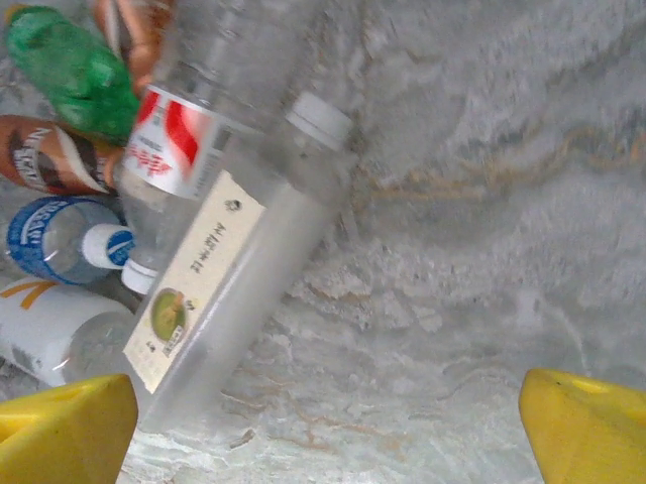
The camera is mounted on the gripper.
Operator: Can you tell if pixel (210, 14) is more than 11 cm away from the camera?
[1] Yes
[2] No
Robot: 1
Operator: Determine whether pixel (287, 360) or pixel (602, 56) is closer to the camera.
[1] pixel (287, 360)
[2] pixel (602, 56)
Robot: 2
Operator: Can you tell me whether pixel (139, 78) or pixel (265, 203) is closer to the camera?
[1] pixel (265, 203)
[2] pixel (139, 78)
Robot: 1
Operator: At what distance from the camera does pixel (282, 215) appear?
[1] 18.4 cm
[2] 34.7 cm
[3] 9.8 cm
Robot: 1
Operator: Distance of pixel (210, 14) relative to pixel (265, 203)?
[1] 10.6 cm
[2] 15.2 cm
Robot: 1
